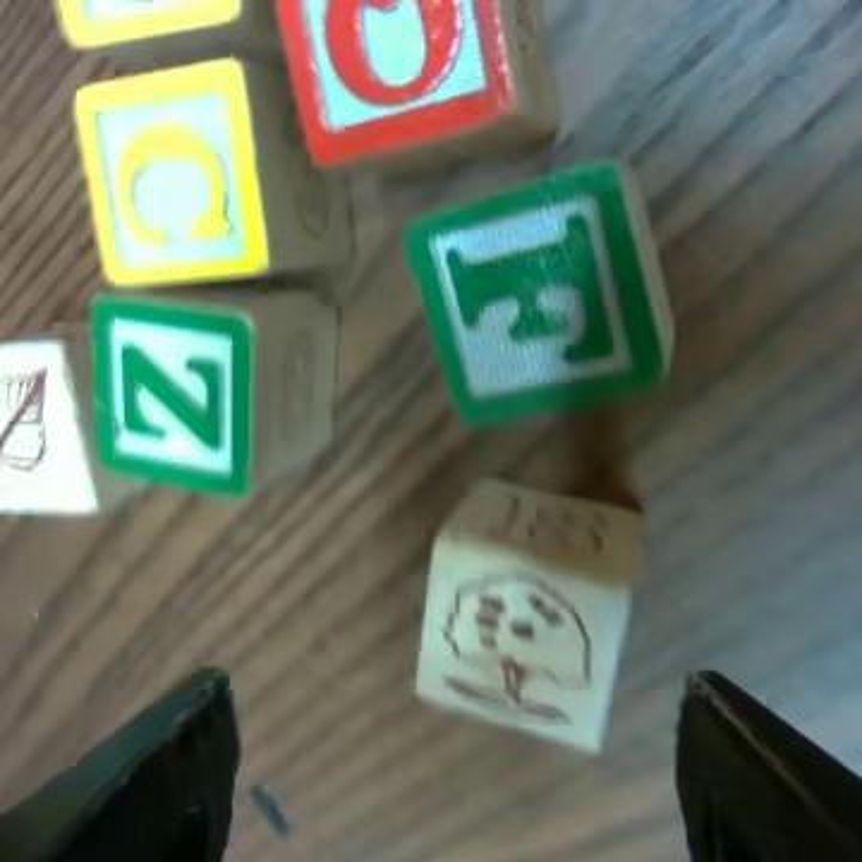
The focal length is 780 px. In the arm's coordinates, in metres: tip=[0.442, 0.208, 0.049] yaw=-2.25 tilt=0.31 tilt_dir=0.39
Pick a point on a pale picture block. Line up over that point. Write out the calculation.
Pale picture block: at (518, 628)
Going straight down, the gripper lands at: (495, 615)
Gap right in the picture ≈ 0.004 m
Gap up in the picture ≈ -0.002 m
Picture right, in the arm's axes = (cos(yaw), sin(yaw)) = (cos(-2.25), sin(-2.25)) = (-0.628, -0.778)
Picture up, in the arm's axes = (-sin(yaw), cos(yaw)) = (0.778, -0.628)
Move = gap right × picture right + gap up × picture up = 0.004 × (-0.628, -0.778) + (-0.002) × (0.778, -0.628) = (-0.004, -0.002) m
Goal = tip + move = (0.442, 0.208) + (-0.004, -0.002) = (0.438, 0.206) m
Distance to move = √((-0.004)² + (-0.002)²) = 0.004 m
Already lined up (within 0.02 m)? 0.004 < 0.02, so yes
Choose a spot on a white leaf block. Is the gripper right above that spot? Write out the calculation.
White leaf block: at (17, 429)
Going straight down, the gripper lands at: (495, 615)
Gap right in the picture ≈ -0.087 m
Gap up in the picture ≈ 0.021 m
Picture right, in the arm's axes = (cos(yaw), sin(yaw)) = (cos(-2.25), sin(-2.25)) = (-0.628, -0.778)
Picture up, in the arm's axes = (-sin(yaw), cos(yaw)) = (0.778, -0.628)
Move = gap right × picture right + gap up × picture up = -0.087 × (-0.628, -0.778) + 0.021 × (0.778, -0.628) = (0.071, 0.054) m
Goal = tip + move = (0.442, 0.208) + (0.071, 0.054) = (0.513, 0.262) m
Distance to move = √(0.071² + 0.054²) = 0.089 m
Lined up (within 0.02 m)? 0.089 ≥ 0.02, so no
